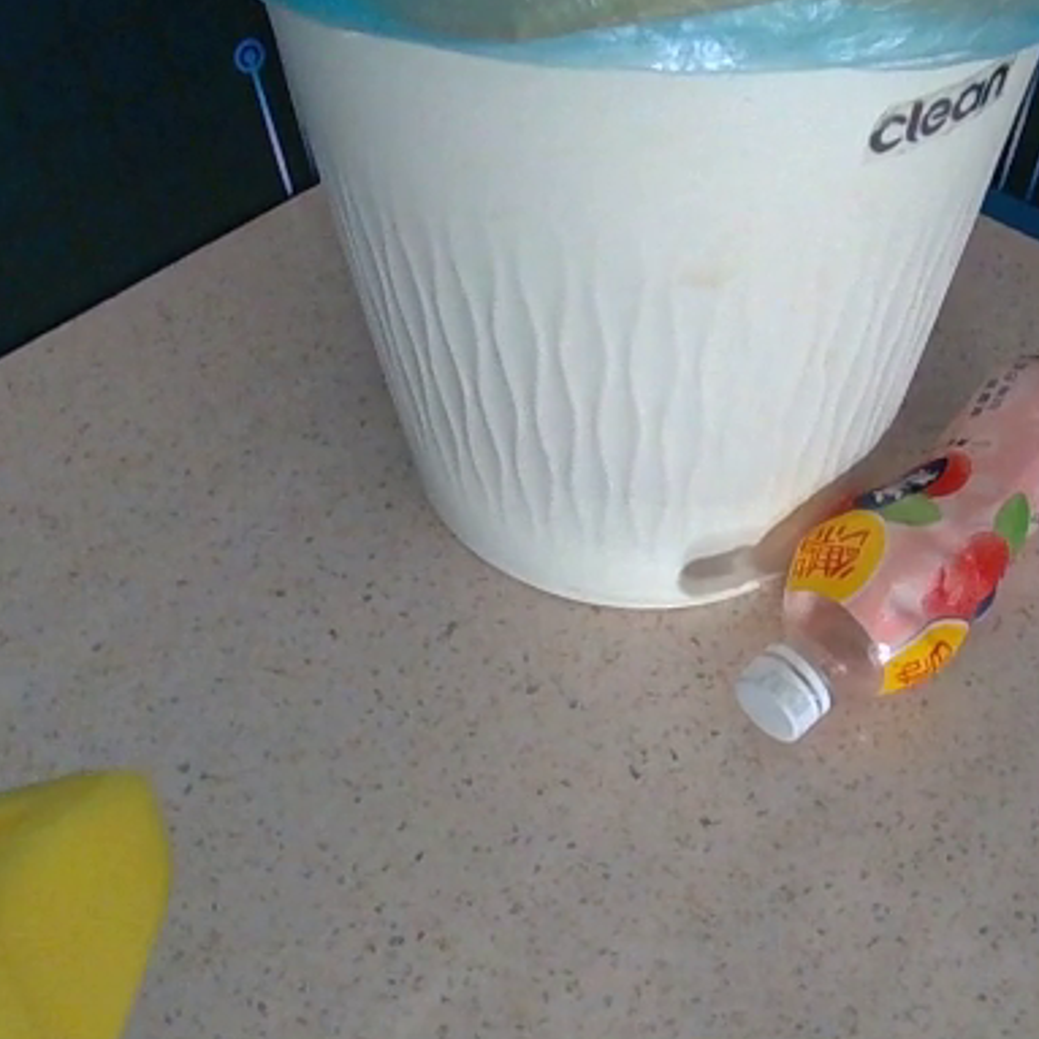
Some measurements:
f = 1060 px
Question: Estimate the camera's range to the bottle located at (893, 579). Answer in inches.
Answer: 14.7 in

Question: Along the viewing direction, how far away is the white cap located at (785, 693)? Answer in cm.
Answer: 36.3 cm

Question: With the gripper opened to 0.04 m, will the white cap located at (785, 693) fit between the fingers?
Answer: Yes

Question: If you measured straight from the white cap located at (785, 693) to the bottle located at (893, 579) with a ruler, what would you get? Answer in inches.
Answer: 2.2 in

